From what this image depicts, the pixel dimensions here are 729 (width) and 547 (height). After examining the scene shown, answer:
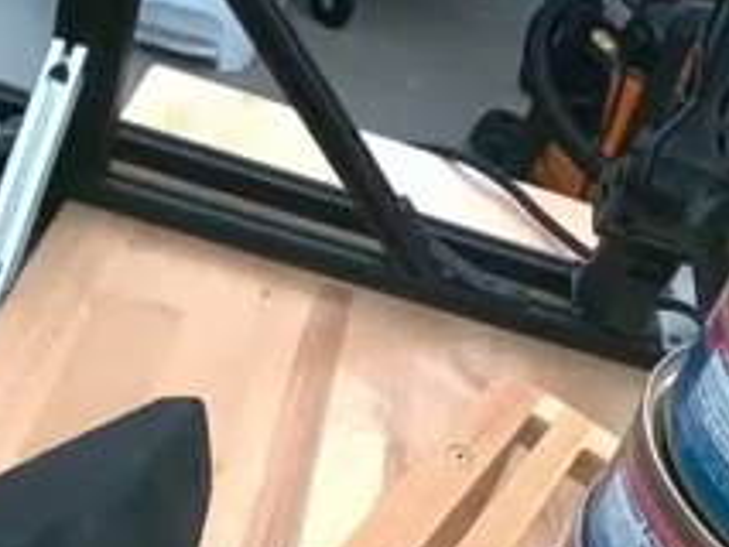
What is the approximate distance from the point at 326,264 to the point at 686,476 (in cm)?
50.0

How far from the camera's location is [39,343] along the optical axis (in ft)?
1.994

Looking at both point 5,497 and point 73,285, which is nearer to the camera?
point 5,497

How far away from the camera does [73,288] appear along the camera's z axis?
64.6 cm

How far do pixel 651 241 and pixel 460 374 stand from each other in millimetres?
144

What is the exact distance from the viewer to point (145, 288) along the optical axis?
66.2 centimetres

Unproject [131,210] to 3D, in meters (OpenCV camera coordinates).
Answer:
(-0.138, -0.039, 0.703)

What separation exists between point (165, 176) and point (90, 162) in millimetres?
53

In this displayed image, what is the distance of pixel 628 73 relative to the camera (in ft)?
7.310

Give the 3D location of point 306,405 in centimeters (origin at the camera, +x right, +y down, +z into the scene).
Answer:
(-3.0, 7.2, 62.3)

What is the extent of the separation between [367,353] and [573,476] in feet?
0.913

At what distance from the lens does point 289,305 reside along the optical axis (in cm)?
68.3

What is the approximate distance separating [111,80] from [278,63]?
102 millimetres

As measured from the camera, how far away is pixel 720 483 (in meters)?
0.210

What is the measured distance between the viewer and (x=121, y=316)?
0.639 metres

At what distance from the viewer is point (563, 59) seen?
2.316 m

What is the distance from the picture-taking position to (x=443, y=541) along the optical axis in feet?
1.171

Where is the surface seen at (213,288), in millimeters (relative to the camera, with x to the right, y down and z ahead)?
(-86, 9, 677)

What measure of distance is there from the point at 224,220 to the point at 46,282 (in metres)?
0.113
